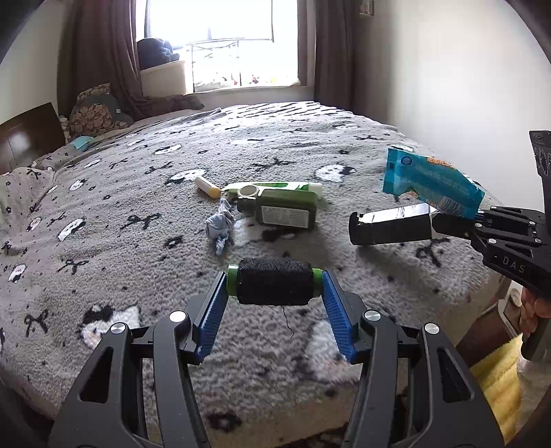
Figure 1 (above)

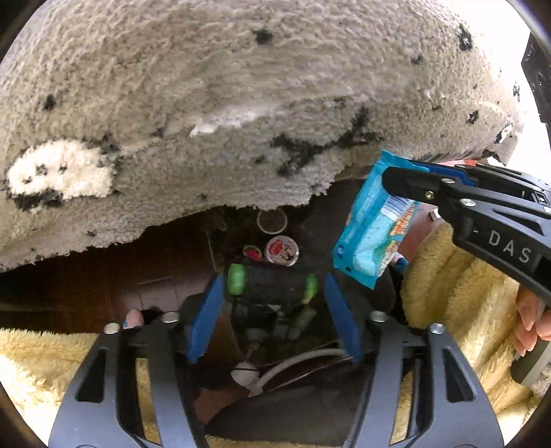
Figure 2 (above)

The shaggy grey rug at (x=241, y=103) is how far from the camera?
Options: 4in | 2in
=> 4in
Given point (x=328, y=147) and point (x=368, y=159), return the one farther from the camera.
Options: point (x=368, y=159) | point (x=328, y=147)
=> point (x=368, y=159)
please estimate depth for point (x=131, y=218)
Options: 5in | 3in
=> 5in
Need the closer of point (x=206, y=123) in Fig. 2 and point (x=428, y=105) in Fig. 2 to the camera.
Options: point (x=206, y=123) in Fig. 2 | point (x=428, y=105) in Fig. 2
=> point (x=206, y=123) in Fig. 2
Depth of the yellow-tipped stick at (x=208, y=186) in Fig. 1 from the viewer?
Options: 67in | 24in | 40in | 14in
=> 14in
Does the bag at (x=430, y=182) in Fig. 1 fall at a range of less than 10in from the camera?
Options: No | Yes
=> Yes
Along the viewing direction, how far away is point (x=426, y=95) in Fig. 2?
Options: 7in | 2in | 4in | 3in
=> 4in
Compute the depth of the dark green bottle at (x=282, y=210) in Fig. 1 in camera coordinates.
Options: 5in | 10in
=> 10in
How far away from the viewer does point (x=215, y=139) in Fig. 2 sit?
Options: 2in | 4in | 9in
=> 4in
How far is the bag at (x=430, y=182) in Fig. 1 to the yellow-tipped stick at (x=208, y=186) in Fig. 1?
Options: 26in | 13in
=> 13in
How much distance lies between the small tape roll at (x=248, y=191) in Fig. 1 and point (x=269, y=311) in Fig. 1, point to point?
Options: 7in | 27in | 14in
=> 7in
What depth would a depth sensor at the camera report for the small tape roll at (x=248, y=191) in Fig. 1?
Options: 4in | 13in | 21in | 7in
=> 13in
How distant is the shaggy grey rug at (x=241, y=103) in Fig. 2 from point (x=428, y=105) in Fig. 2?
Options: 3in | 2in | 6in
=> 6in
